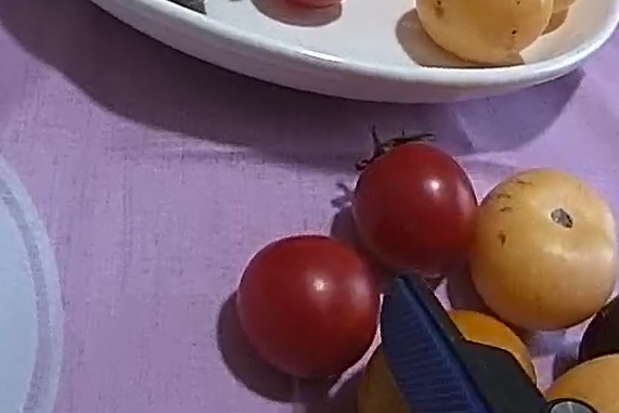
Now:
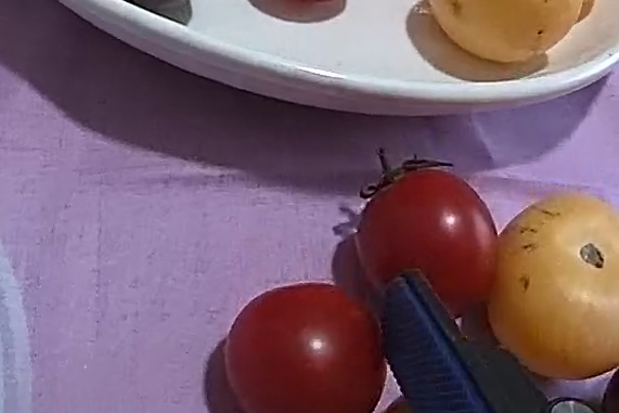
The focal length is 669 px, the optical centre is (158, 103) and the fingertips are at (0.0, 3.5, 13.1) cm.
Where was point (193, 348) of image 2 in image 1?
[208, 298]
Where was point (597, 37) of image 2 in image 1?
[568, 40]
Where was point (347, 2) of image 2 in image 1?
[342, 9]
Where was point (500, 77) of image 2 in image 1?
[477, 67]
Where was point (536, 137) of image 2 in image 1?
[513, 129]
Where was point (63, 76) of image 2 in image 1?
[90, 66]
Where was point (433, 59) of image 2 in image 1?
[419, 58]
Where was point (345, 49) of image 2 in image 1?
[341, 47]
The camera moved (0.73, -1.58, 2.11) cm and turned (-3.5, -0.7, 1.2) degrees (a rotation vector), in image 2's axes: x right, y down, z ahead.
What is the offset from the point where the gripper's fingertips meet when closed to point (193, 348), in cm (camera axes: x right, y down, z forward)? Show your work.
Match in image 1: (208, 298)
Lens distortion: small
Corrected for the turn = (208, 298) rotated by (3.5, 0.7, -1.2) degrees = (219, 253)
Parallax in y = 253 - 348 = -95 px
Pixels from centre = 253 - 103 = 150 px
Depth = (focal length * move down - pixels from centre * move ahead) / parallax = (669 * (-1.58) - 150 * 2.11) / (-95) = (-1057.02 - 316.5) / (-95) = -1373.52 / (-95) = 14.5 cm
Right of the camera ~ 0.8 cm
Down from the camera ~ 5.6 cm
Offset = (right, down, depth) - fingertips = (0.8, 5.6, 14.5) - (0.0, 3.5, 13.1) = (0.8, 2.1, 1.4) cm
Between the fingers? no
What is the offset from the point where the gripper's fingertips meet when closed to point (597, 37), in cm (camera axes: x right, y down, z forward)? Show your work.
Match in image 1: (568, 40)
Lens distortion: noticeable, but triangulation still works here
Corrected for the turn = (568, 40) rotated by (3.5, 0.7, -1.2) degrees = (581, -11)
Parallax in y = -11 - 37 = -48 px
Pixels from centre = -11 - 103 = -114 px
Depth = (focal length * move down - pixels from centre * move ahead) / parallax = (669 * (-1.58) - (-114) * 2.11) / (-48) = (-1057.02 - (-240.54)) / (-48) = -816.48 / (-48) = 17.0 cm
Right of the camera ~ 13.3 cm
Down from the camera ~ -2.0 cm
Offset = (right, down, depth) - fingertips = (13.3, -2.0, 17.0) - (0.0, 3.5, 13.1) = (13.3, -5.5, 3.9) cm
Between the fingers? no
